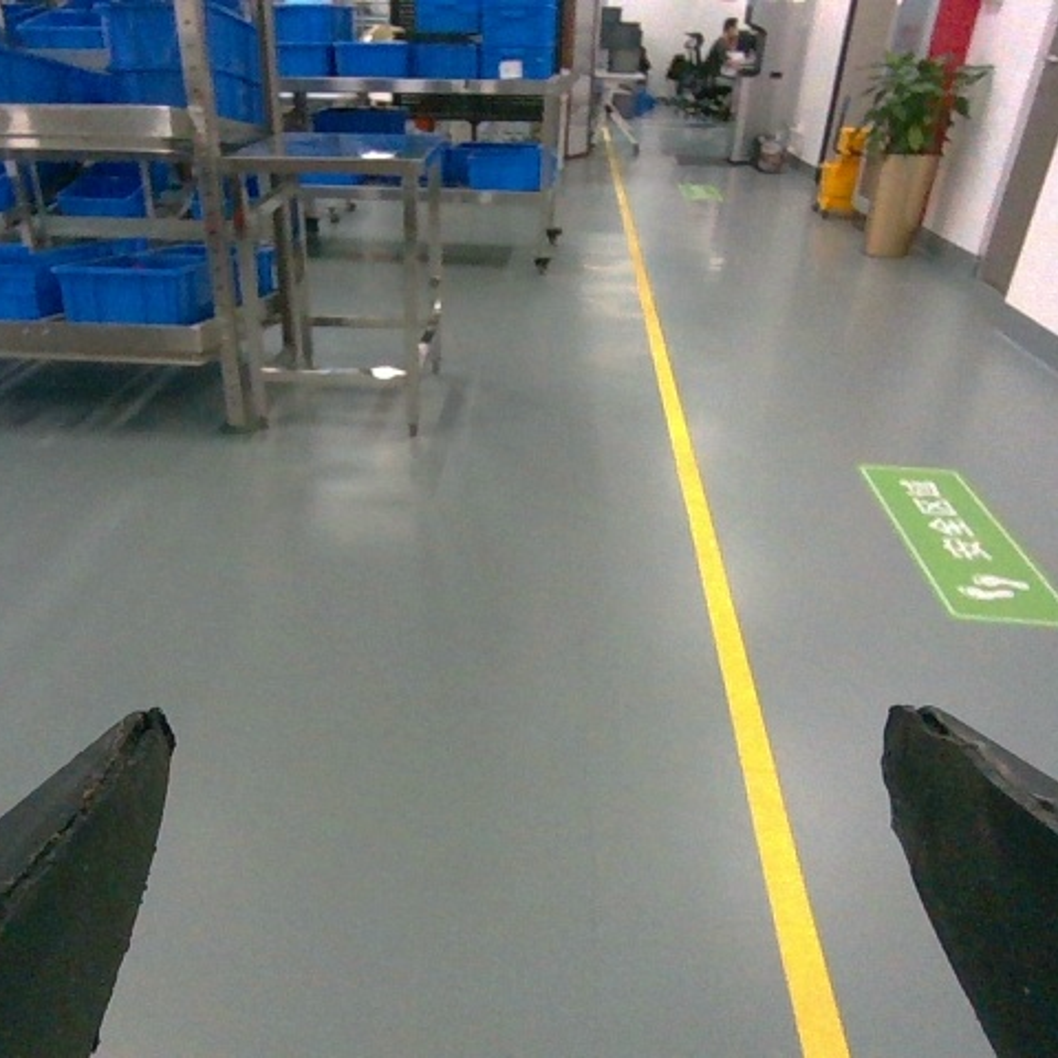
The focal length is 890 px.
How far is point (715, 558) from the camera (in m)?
2.001
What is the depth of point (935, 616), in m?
1.815
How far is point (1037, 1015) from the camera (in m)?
0.079
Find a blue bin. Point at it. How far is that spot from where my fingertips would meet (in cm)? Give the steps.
Where the fingertips would meet: at (521, 751), depth: about 10.1 cm
Blue bin: at (142, 287), depth: about 230.8 cm
Ahead = object depth - fingertip depth = 230.8 - 10.1 = 220.7 cm
Right of the fingertips: about -79.3 cm
Down from the fingertips: about -71.1 cm
Distance = sqrt(ahead^2 + right^2 + down^2) = sqrt(220.7^2 + (-79.3)^2 + (-71.1)^2) = 245.1 cm
